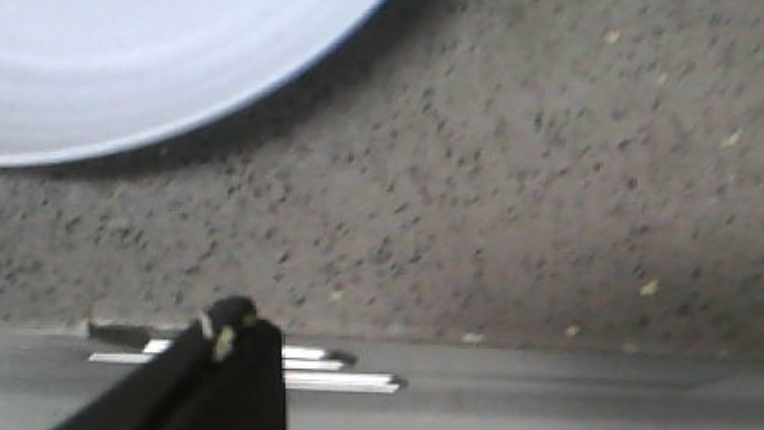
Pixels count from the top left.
Tool tip moves 32 centimeters along its heading. Still short of the plate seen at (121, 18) afterwards? Answer: nope
How far do I need to slide sideways to line up with the plate? [cm] Answer: 11.5 centimeters left
What's the vertical misalignment between the gripper heading and the plate, seen in the wrist cam? [cm] Answer: 0.6 centimeters up
